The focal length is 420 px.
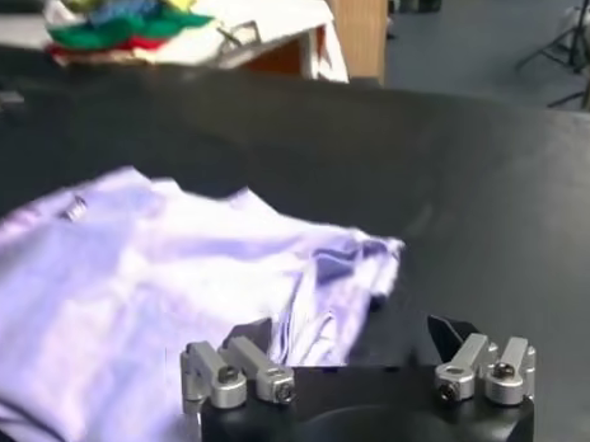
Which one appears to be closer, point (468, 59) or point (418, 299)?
point (418, 299)

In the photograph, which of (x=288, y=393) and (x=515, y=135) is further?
(x=515, y=135)

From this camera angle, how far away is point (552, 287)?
0.931ft

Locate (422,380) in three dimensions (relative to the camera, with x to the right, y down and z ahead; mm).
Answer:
(49, 61, 154)

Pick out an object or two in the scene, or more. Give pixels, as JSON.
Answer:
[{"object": "shirt", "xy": [113, 280]}]

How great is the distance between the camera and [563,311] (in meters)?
0.264

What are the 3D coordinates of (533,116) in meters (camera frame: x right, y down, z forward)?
(0.301, -0.132, 0.503)

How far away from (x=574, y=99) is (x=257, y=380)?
2866 millimetres

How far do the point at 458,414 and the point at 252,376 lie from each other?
74mm

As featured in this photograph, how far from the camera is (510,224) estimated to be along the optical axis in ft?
1.153

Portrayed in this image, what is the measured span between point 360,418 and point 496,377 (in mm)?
52

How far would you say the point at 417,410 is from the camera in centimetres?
13.8

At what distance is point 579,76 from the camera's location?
2.605m

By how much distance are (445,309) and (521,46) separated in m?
3.905

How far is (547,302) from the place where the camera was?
10.78 inches

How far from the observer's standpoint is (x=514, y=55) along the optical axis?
322.3 cm

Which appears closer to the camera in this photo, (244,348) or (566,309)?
(244,348)

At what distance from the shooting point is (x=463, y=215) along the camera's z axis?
379 mm
